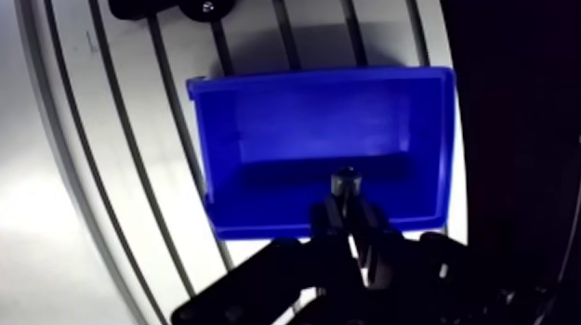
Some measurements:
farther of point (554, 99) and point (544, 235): point (544, 235)
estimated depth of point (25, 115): 27.1 cm
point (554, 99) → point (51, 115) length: 153.8 cm
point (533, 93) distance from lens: 111.2 cm
